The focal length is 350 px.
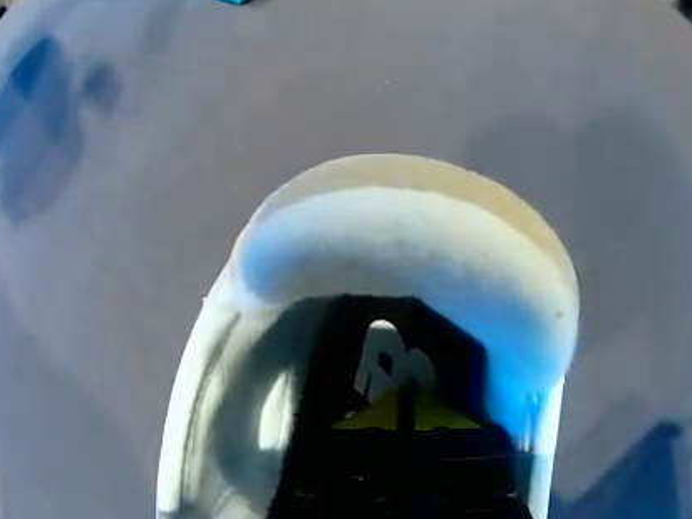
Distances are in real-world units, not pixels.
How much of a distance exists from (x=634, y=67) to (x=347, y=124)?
0.217m

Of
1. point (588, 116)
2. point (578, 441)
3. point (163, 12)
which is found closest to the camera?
point (578, 441)

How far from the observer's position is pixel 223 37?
0.577 feet

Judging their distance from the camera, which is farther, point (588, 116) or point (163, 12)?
point (163, 12)

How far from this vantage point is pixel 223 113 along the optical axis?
16.6 centimetres

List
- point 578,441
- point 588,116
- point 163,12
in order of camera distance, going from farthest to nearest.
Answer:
point 163,12 > point 588,116 > point 578,441

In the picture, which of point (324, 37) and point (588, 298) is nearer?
point (588, 298)

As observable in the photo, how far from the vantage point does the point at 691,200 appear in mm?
145

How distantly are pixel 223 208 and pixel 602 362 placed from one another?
0.198 m

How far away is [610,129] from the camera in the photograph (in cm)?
15.5

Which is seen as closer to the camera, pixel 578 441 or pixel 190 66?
pixel 578 441

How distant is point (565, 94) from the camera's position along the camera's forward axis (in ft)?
0.524

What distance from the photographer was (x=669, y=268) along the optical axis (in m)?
0.139

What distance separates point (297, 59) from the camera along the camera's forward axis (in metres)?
0.169

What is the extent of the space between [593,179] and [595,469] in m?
0.158

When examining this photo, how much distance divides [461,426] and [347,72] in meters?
0.167

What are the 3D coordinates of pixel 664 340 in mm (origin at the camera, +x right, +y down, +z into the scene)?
(174, 47, 133)

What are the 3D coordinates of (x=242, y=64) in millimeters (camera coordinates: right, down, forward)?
(-63, -108, 171)

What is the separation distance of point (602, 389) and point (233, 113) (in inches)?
9.22

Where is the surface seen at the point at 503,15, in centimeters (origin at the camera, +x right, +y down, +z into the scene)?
(9.3, -16.0, 17.1)

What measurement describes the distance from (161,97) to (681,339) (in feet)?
1.103

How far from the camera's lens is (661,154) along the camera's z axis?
0.151m

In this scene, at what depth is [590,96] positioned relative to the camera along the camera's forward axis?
0.522 ft
